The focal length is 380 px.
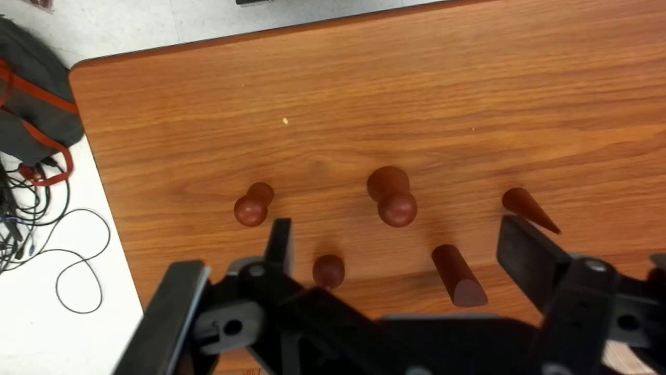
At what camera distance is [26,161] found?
112.7cm

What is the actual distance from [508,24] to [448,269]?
21.5 cm

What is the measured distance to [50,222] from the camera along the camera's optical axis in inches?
49.32

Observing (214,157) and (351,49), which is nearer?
(351,49)

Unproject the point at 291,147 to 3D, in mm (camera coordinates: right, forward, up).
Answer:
(-39, 356, 39)

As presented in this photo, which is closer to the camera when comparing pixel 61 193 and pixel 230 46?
pixel 230 46

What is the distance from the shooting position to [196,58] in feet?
1.095

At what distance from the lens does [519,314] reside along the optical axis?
40.3 cm

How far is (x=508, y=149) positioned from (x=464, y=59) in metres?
0.091

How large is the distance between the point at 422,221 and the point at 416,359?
310 mm

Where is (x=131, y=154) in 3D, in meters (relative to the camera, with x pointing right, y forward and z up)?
(-0.192, 0.364, 0.032)

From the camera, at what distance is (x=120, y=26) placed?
104.6 centimetres

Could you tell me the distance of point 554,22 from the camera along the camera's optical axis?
318 millimetres

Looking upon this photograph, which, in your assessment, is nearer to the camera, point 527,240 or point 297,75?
point 527,240

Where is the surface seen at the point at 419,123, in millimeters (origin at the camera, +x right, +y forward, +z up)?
(78, 344, 59)

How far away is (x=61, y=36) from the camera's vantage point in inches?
41.68

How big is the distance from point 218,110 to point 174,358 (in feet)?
0.971

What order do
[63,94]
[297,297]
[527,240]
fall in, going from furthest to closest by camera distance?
1. [63,94]
2. [527,240]
3. [297,297]

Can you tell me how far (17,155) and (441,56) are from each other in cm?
126.2

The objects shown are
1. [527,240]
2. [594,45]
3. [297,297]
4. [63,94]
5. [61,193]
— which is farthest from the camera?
[61,193]

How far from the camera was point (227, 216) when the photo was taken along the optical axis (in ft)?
1.245

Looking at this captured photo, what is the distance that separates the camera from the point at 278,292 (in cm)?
10.3
